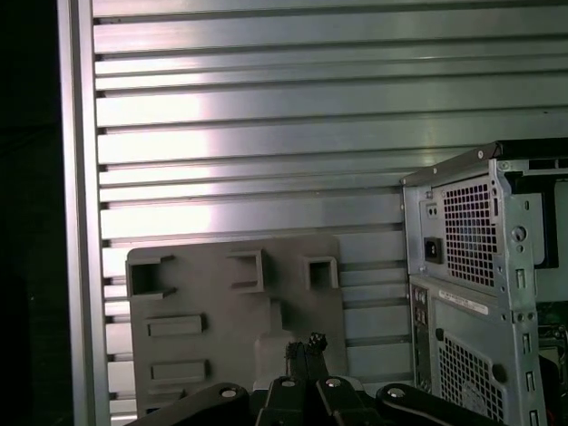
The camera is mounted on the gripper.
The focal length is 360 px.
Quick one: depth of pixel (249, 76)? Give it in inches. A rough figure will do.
15 in
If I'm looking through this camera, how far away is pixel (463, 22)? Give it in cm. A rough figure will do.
39 cm
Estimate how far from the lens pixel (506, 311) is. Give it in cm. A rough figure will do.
21 cm
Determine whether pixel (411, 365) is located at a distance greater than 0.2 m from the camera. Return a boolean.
true
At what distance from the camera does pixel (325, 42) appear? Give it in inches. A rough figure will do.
15 in
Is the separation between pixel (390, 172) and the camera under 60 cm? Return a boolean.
true
